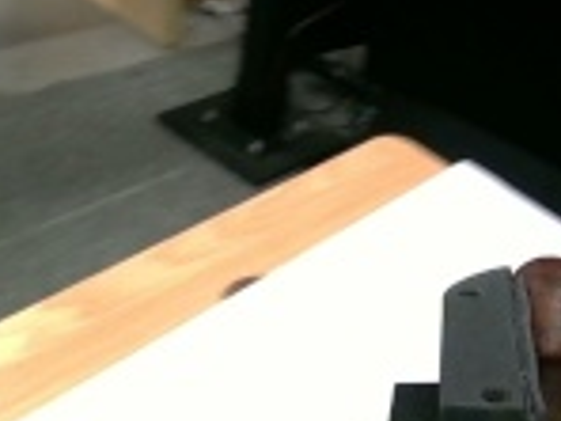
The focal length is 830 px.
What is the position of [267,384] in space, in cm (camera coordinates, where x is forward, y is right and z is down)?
(49.5, -0.7, 10.3)

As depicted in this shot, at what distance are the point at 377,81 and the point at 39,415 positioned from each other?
53.85 inches

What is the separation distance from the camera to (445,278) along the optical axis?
1.925 feet

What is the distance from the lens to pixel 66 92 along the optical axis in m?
1.993

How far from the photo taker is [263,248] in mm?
624

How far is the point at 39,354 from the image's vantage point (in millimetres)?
527

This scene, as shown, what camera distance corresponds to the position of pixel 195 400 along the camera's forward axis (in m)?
0.482

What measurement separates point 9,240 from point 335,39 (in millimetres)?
758

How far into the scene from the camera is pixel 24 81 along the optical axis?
2008 millimetres

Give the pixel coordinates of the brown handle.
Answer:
(551, 392)

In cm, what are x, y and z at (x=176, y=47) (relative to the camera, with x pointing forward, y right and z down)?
(222.0, -24.2, -40.0)

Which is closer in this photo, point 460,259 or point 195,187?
point 460,259

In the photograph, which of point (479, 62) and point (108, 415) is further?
point (479, 62)

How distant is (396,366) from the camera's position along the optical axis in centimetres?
51.4

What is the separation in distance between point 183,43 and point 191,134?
1.419ft

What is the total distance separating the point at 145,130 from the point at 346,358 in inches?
57.39

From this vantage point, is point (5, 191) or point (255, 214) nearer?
point (255, 214)

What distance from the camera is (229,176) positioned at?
71.59 inches
